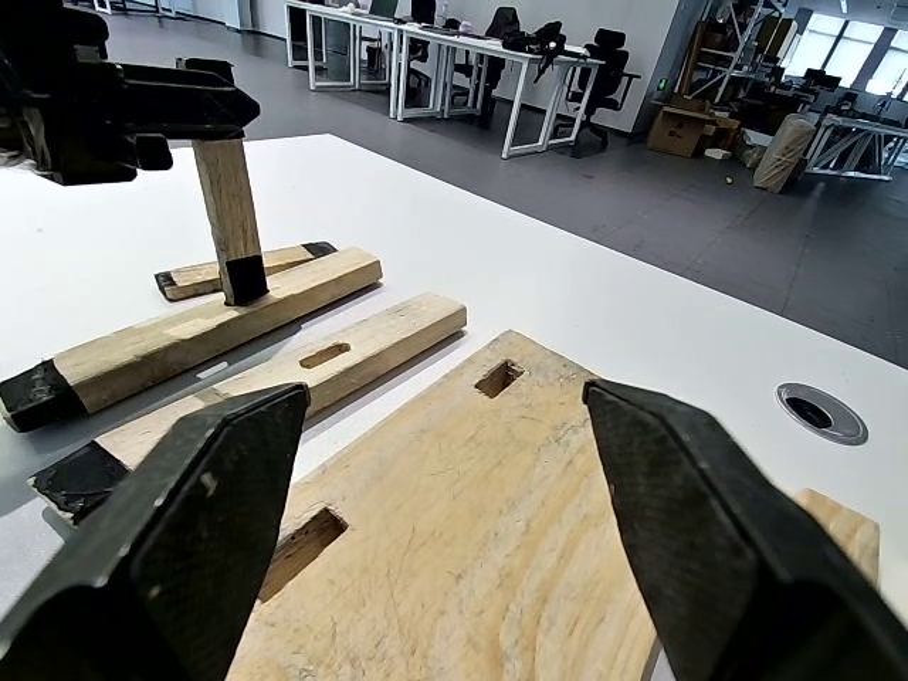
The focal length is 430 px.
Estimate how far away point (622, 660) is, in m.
0.142
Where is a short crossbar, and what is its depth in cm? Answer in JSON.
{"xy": [226, 192], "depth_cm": 24.2}
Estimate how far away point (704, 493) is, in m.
0.059
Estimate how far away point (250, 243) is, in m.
0.261
